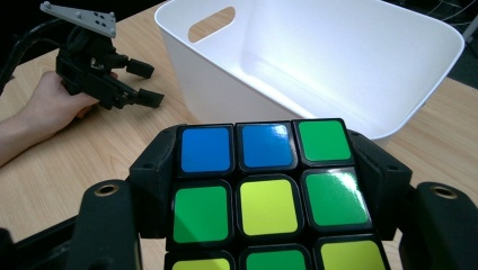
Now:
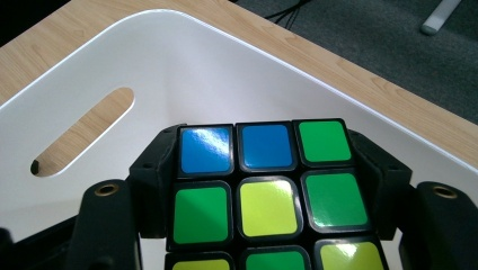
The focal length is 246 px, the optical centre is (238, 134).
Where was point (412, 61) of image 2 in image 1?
hidden
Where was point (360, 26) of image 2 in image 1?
hidden
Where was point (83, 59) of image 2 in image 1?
out of view
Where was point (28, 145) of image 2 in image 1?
[193, 16]
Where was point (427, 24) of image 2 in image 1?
hidden
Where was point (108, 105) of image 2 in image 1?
hidden
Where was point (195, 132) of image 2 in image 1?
moved
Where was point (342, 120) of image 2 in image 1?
on the gripper
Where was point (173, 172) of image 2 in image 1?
on the gripper
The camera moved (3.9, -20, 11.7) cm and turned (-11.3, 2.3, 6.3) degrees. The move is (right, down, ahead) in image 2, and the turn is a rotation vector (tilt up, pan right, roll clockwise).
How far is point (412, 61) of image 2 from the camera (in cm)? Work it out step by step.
Same point in image 1: hidden, so can't triangulate
Depth by eye ≈ 107.7 cm
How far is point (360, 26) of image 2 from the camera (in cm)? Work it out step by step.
Same point in image 1: hidden, so can't triangulate
Depth by eye ≈ 117.8 cm
